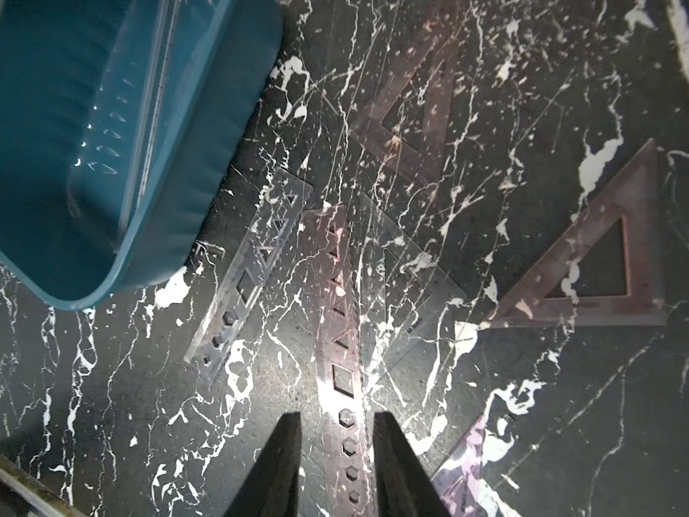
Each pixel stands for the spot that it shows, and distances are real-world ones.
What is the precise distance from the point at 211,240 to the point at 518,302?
214 millimetres

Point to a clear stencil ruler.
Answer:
[249,277]

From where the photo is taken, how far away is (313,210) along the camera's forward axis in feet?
0.657

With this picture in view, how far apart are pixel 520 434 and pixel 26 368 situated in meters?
0.439

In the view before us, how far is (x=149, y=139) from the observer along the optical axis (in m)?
0.236

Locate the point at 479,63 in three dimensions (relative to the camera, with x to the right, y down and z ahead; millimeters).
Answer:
(79, -107, 173)

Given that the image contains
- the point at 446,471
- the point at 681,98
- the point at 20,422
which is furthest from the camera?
the point at 20,422

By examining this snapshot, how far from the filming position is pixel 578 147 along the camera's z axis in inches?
6.32

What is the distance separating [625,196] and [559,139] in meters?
0.043

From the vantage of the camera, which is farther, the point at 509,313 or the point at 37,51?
the point at 37,51

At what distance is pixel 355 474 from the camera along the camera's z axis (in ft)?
0.646

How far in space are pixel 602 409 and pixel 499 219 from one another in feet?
0.361

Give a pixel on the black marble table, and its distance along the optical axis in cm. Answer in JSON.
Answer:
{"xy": [116, 403], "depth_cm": 25.1}

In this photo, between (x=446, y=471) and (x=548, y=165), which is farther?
(x=548, y=165)

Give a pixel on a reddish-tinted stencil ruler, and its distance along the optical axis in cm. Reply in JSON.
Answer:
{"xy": [335, 312], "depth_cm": 19.7}

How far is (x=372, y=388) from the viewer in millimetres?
191

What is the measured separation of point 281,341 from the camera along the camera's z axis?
0.209 meters

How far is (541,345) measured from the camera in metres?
0.166

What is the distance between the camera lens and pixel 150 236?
169mm

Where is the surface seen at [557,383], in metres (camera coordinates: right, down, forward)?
(0.120, 0.065, 0.164)
